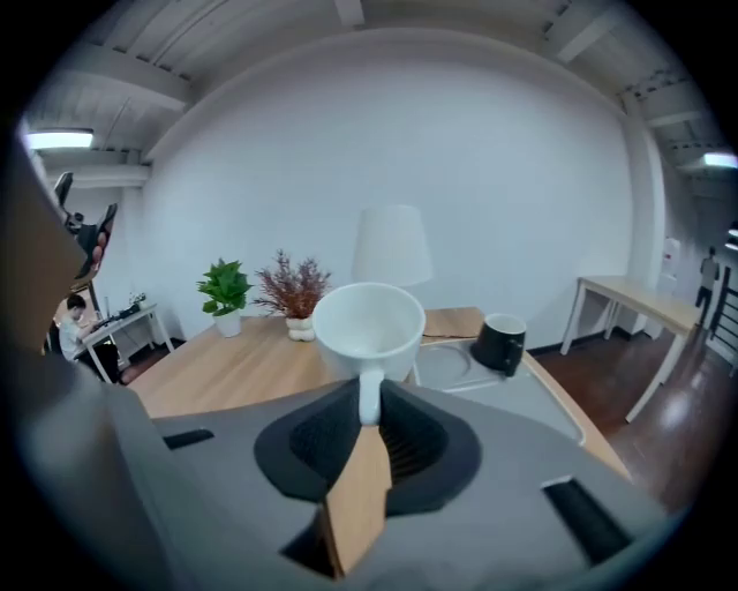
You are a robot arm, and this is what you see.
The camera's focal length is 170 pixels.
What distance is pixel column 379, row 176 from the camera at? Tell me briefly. 907 mm or so.
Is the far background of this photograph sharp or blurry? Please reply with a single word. Blurry
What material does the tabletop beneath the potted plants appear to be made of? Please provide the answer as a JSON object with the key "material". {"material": "wood"}
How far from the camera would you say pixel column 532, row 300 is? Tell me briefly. 995 mm from the camera.
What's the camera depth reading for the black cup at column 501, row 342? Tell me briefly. It's about 226 mm away.
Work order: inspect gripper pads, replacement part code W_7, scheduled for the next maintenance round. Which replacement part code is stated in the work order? The replacement part code stated in the work order is W_7.
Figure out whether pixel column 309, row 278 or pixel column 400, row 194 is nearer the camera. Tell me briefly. Pixel column 309, row 278.
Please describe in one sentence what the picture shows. The picture shows a wide-angle view from a gripper holding a white cup by its handle above a table with potted plants, a lamp, a tray and a dark mug, in a room with white walls and people in the background.
